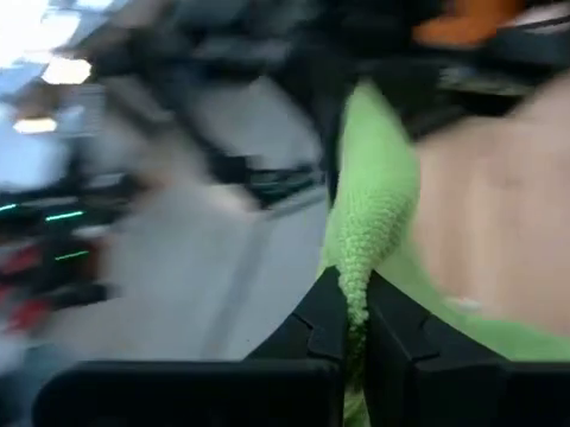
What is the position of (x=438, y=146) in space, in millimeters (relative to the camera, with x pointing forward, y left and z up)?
(550, -225, 98)

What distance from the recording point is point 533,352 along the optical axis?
266mm

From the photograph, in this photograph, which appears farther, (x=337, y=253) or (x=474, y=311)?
(x=474, y=311)

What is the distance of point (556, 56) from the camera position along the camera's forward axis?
0.176 metres

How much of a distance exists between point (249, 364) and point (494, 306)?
0.373 m

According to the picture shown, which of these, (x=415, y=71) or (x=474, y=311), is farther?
(x=474, y=311)

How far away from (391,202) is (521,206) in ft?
1.159

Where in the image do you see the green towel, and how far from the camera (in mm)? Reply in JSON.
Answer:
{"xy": [360, 279], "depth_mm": 92}

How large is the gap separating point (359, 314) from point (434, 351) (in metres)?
0.026

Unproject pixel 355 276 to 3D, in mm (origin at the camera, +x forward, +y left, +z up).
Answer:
(92, -17, -15)

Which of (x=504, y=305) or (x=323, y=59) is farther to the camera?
(x=504, y=305)

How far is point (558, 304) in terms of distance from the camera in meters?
0.305

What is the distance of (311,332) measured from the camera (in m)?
0.067

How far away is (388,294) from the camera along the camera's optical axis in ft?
0.271

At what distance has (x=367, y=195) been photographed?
10.9cm

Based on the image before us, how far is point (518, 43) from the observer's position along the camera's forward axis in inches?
7.11

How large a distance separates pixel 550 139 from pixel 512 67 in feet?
0.945

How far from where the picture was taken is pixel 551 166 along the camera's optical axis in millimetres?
388
